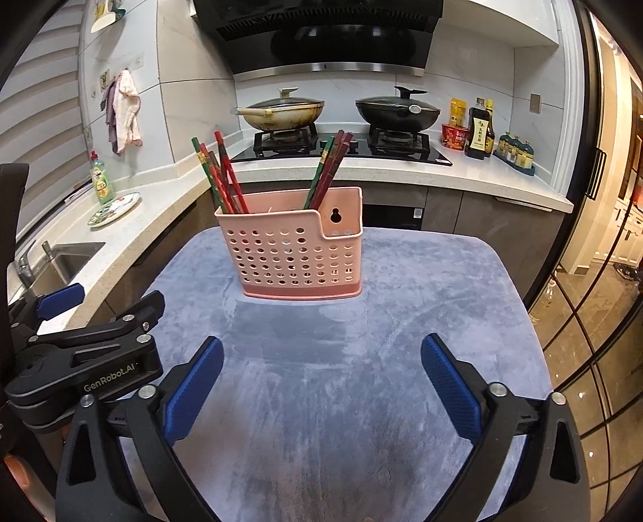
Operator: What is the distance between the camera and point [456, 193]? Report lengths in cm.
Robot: Close to 66.1 cm.
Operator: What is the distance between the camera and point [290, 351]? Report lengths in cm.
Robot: Close to 30.1 cm.
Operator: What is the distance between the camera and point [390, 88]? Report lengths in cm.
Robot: Close to 91.9 cm.
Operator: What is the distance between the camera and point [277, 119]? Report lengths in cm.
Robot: Close to 73.2 cm.
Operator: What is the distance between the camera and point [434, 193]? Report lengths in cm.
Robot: Close to 67.6 cm.
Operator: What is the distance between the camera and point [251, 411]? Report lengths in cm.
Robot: Close to 24.0 cm.
